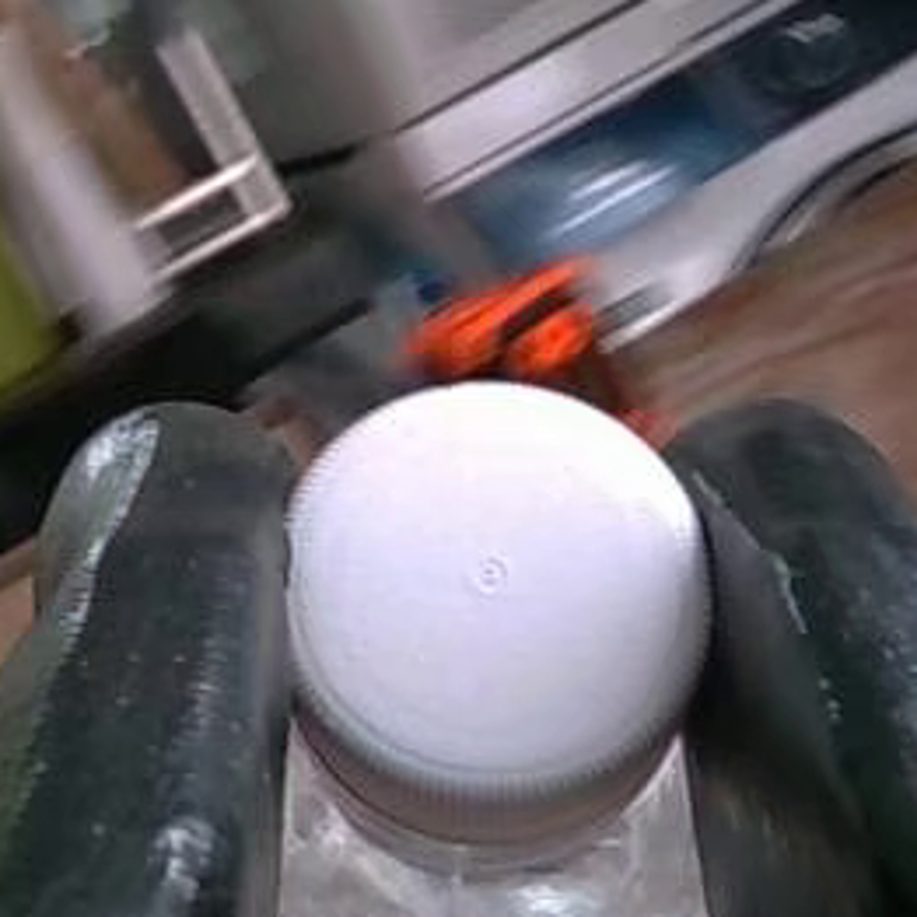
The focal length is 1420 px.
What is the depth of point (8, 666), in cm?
7.3
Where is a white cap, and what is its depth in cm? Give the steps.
Pixel: (495, 547)
Edge pixels: (498, 386), (498, 841)
Span in pixels = 841 - 386 = 455 px
Actual span: about 2.9 cm
Depth = focal length * actual span / span in pixels = 1420 * 2.9 / 455 = 9.1 cm
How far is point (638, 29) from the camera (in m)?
0.900
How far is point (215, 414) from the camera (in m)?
0.098
